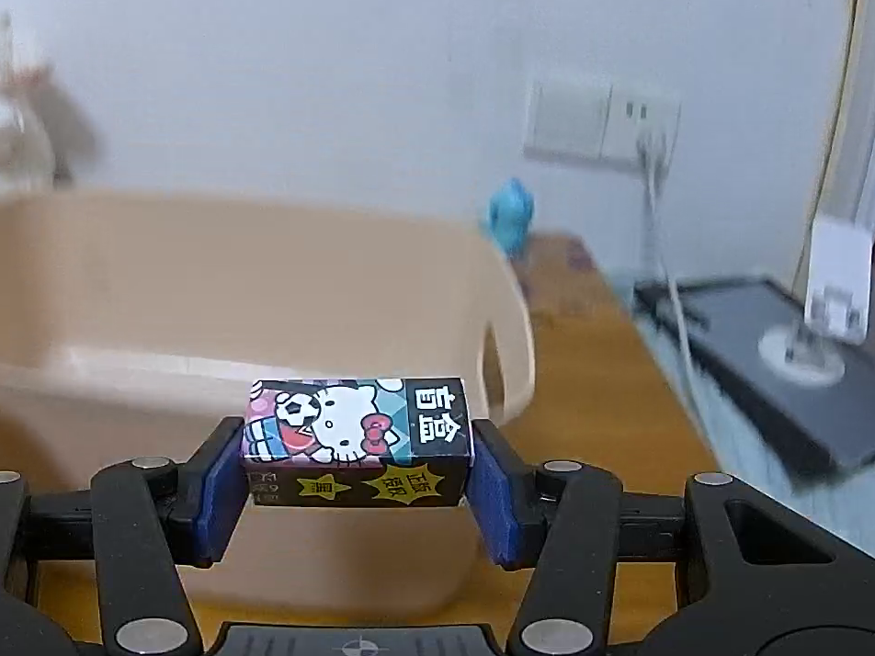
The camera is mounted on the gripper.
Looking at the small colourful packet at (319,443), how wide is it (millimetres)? 26 mm or so.
